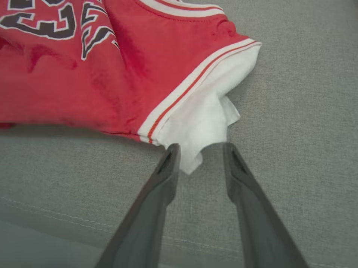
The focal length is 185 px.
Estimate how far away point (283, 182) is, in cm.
16.0
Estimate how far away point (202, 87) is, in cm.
17.1
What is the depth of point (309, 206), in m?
0.153
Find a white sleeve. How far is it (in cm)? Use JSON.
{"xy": [197, 119], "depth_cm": 14.2}
